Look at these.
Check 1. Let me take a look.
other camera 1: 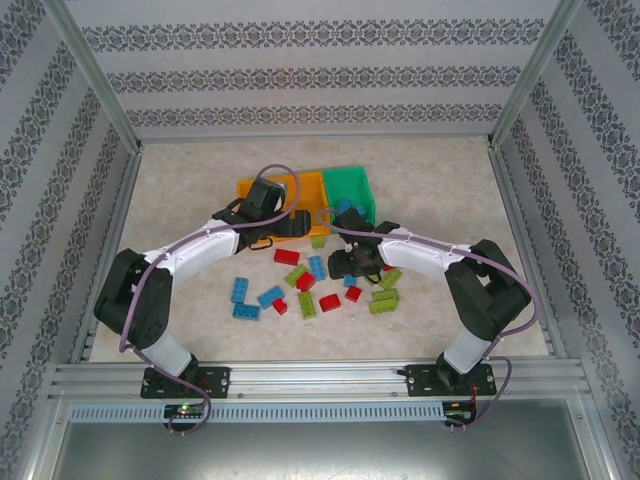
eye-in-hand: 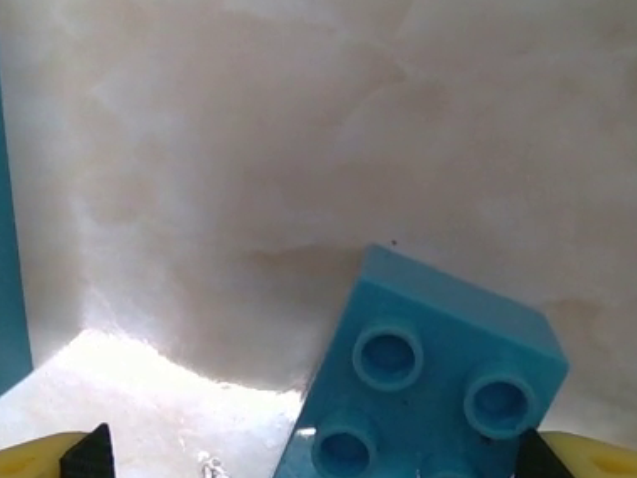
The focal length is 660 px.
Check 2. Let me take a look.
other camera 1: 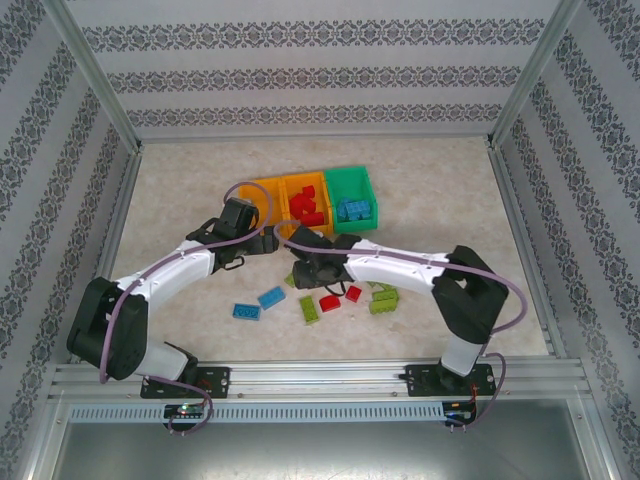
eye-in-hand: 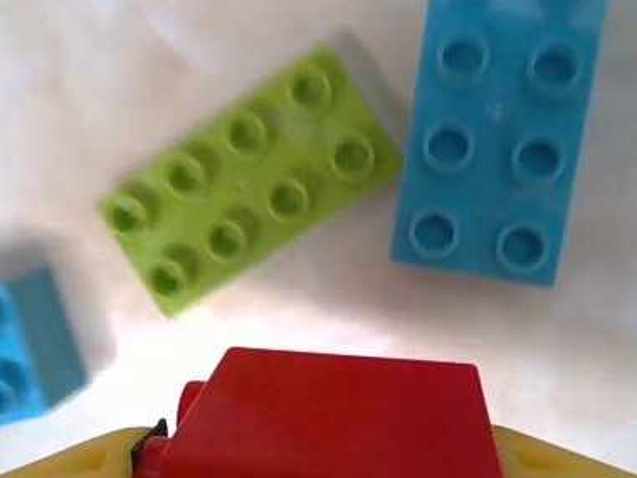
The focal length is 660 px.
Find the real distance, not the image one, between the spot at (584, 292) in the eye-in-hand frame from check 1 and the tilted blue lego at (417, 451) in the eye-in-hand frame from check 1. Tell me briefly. I'd say 4 cm.
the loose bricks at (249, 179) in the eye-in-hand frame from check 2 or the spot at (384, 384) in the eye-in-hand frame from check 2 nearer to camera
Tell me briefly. The spot at (384, 384) in the eye-in-hand frame from check 2 is nearer.
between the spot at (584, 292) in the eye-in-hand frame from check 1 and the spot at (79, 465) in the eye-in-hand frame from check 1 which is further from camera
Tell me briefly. The spot at (584, 292) in the eye-in-hand frame from check 1 is more distant.
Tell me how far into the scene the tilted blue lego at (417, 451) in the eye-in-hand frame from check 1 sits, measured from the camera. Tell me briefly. 10 cm.
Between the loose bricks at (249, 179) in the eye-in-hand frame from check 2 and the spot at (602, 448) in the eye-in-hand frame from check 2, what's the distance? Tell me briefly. 10 cm or so.
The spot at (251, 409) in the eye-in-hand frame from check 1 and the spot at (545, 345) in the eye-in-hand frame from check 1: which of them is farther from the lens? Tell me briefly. The spot at (251, 409) in the eye-in-hand frame from check 1, by depth.
